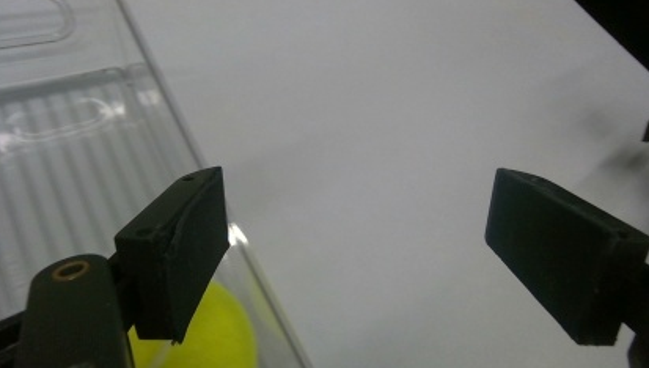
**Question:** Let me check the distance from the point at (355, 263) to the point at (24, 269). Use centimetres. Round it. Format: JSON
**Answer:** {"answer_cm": 18}

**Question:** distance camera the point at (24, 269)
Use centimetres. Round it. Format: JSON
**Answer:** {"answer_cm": 17}

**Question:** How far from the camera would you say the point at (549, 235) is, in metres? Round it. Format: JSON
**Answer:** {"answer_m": 0.08}

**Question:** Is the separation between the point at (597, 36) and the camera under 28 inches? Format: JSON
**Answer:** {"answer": true}

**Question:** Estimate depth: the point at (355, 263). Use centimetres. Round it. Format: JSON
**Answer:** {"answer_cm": 22}

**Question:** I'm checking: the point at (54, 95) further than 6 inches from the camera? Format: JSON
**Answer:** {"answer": true}

